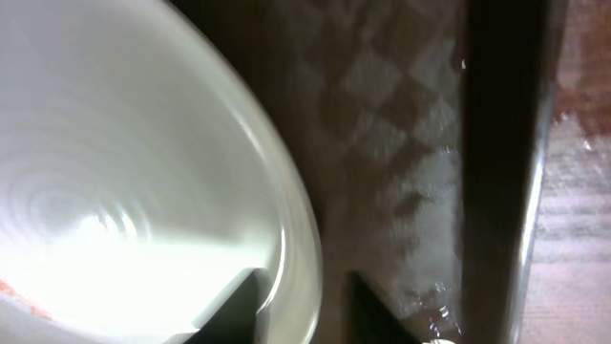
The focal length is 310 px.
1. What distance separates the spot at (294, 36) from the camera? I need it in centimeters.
8.4 cm
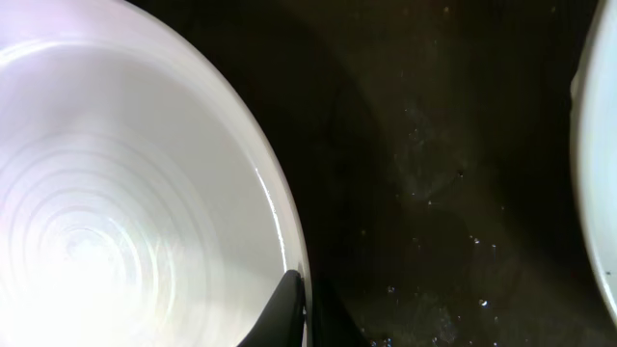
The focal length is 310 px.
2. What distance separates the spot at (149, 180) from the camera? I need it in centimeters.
11.5 cm
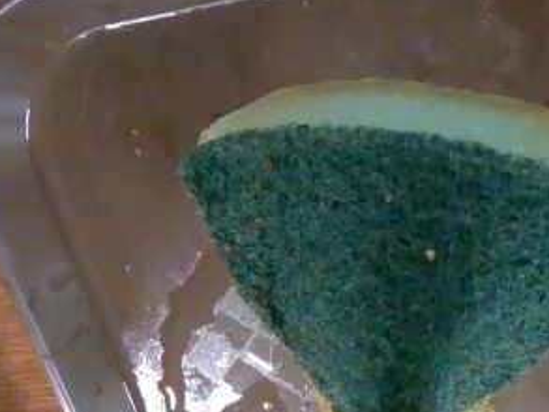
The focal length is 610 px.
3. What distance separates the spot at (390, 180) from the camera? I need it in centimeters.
7.1 cm
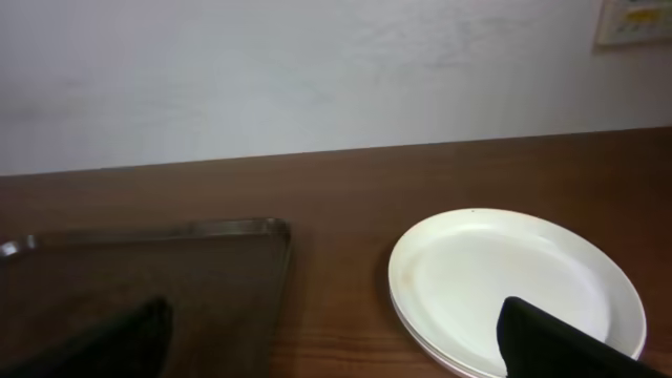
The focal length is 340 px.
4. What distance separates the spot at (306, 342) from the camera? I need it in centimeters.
28.2 cm
